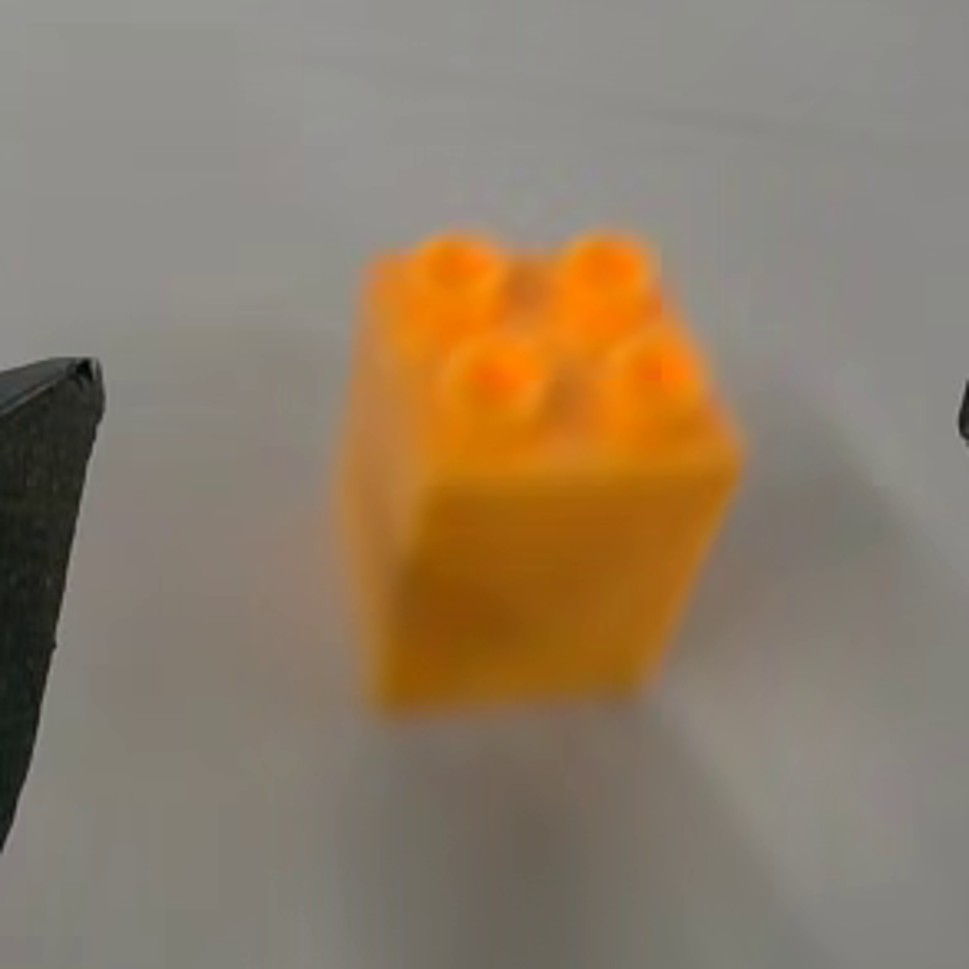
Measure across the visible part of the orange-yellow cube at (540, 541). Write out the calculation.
Physical size ≈ 5.0 cm
Edge pixels: (540, 252), (540, 699)
Apparent size = 699 - 252 = 447 px
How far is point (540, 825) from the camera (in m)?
0.133
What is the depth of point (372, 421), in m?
0.146
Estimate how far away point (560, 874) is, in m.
0.130
